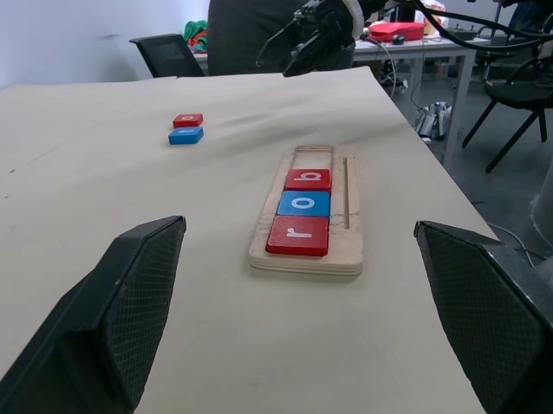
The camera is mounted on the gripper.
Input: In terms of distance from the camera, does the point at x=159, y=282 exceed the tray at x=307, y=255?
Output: no
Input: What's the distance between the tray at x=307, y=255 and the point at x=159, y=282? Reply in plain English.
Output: ~10.6 cm
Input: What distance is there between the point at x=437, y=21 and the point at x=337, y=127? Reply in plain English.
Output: Around 17.5 cm, point to point.
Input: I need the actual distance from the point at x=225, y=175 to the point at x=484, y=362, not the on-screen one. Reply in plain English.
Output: Around 23.2 cm, point to point.
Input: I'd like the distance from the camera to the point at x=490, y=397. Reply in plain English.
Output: About 6.7 cm.
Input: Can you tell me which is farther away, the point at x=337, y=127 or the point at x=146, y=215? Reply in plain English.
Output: Probably the point at x=337, y=127.
